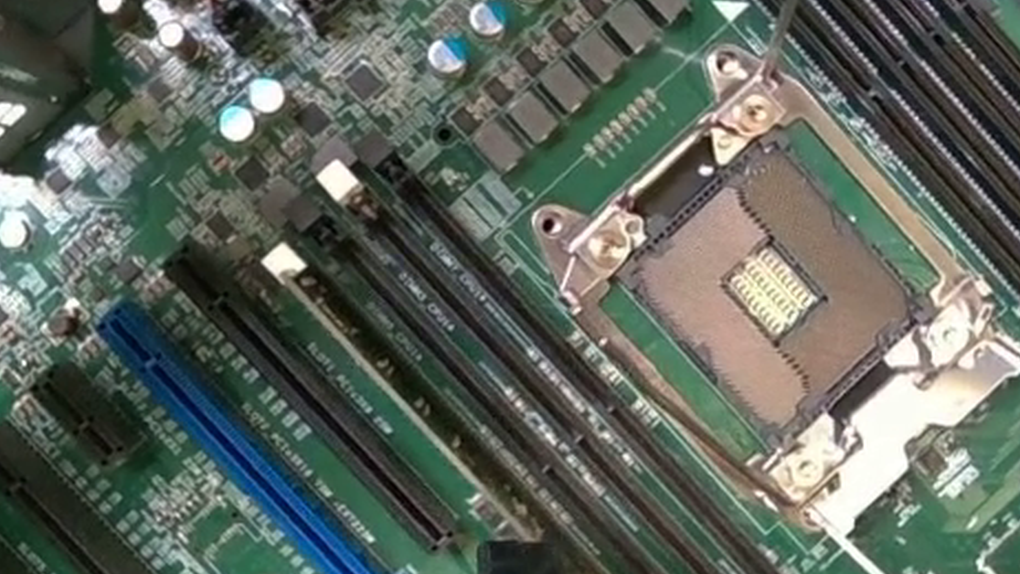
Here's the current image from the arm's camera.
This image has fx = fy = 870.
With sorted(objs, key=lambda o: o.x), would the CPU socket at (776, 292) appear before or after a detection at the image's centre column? after
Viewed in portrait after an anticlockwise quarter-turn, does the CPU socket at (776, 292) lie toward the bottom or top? top
